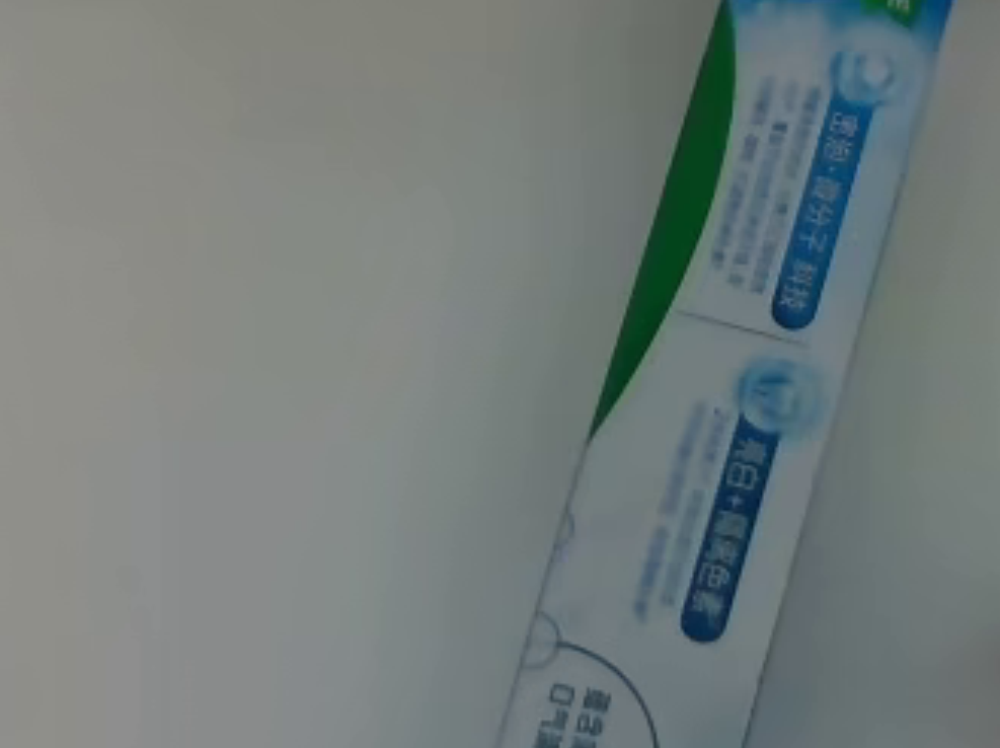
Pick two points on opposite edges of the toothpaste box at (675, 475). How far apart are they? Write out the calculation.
Actual span ≈ 4.0 cm
Opposite edges: (589, 450), (804, 513)
Span in the image = √((804 − 589)² + (513 − 450)²) = 224 px
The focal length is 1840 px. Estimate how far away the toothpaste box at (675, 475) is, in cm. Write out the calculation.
Depth = focal length × actual span / span in the image = 1840 × 4.0 / 224 = 32.9 cm
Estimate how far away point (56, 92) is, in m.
0.395
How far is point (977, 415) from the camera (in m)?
0.397
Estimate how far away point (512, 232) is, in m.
0.397
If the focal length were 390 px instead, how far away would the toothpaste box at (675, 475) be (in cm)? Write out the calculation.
Depth = focal length × actual span / span in the image = 390 × 4.0 / 224 = 7.0 cm
